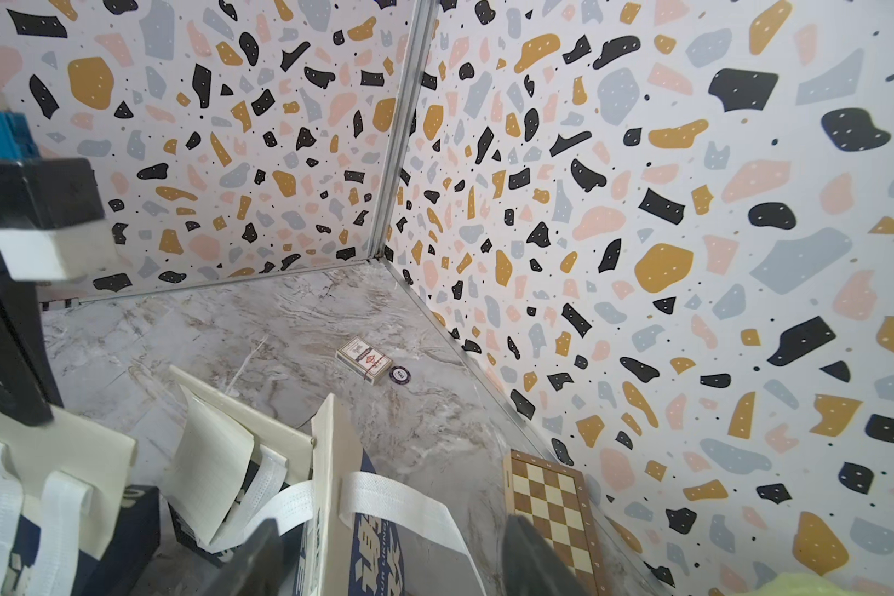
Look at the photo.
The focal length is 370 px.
Determine how far the end effector tips are from the bag at 39,535.
A: 127.4 centimeters
B: 28.6 centimeters
C: 60.4 centimeters
D: 13.5 centimeters
-> B: 28.6 centimeters
